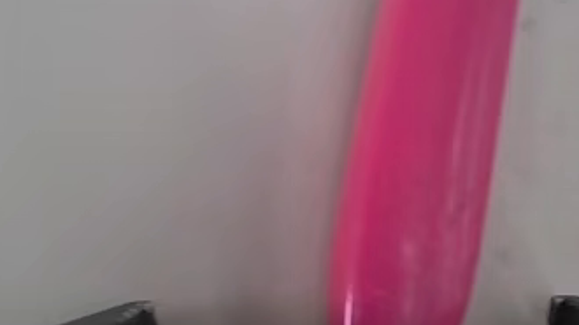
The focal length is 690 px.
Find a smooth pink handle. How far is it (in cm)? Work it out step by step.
Location: (421, 155)
Opposite edges: (344, 188), (485, 213)
Apparent size = √((485 − 344)² + (213 − 188)²) = 143 px
Actual size ≈ 2.0 cm
Depth = focal length × actual size / apparent size = 690 × 2.0 / 143 = 9.7 cm
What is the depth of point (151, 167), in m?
0.107
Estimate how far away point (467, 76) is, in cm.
9.4
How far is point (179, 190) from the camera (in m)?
0.107
